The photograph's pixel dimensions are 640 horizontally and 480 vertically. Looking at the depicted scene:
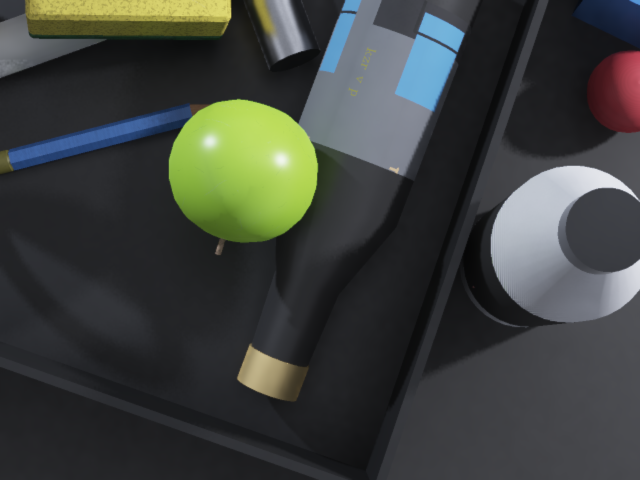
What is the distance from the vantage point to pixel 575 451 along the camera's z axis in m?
0.550

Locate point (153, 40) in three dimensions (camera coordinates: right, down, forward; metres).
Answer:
(-0.084, -0.100, 0.566)

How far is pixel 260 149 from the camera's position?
0.454 metres

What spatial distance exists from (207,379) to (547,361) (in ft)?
0.549

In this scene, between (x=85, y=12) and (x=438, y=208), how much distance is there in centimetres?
19.3

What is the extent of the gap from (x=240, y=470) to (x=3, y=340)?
0.132 metres

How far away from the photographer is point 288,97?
1.850ft

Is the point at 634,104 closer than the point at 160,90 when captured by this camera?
Yes

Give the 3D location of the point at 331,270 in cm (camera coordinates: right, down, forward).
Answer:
(0.5, 1.4, 51.2)

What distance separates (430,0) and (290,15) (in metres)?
0.078

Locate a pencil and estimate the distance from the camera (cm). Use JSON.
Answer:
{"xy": [97, 137], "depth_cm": 55.1}

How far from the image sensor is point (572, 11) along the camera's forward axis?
1.876 ft

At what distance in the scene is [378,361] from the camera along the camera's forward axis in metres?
0.551

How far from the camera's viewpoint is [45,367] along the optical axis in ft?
1.642

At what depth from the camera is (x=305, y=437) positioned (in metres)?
0.547

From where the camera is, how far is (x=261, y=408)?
549 mm

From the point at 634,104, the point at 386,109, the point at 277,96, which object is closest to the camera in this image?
the point at 386,109
